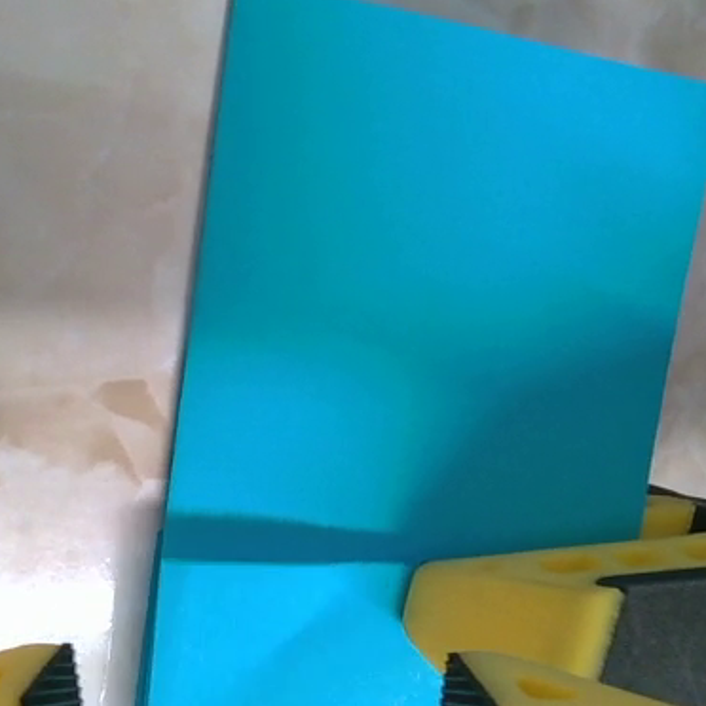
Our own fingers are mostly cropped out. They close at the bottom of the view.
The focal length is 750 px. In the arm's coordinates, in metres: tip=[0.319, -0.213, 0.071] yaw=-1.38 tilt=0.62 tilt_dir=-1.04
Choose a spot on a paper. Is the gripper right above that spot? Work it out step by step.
Paper: pixel (450, 207)
Going straight down, the gripper lands at: (91, 530)
Gap right in the picture ~ 0.067 m
Gap up in the picture ~ 0.059 m
Picture right, in the arm's axes = (cos(yaw), sin(yaw)) = (cos(-1.38), sin(-1.38)) = (0.190, -0.982)
Picture up, in the arm's axes = (-sin(yaw), cos(yaw)) = (0.982, 0.190)
Move = gap right * picture right + gap up * picture up = 0.067 * (0.190, -0.982) + 0.059 * (0.982, 0.190) = (0.071, -0.055) m
Target = tip + move = (0.319, -0.213) + (0.071, -0.055) = (0.390, -0.268) m
Length of the move = sqrt(0.071**2 + (-0.055)**2) = 0.090 m
Lined up (within 0.02 m)? 0.090 >= 0.02, so no
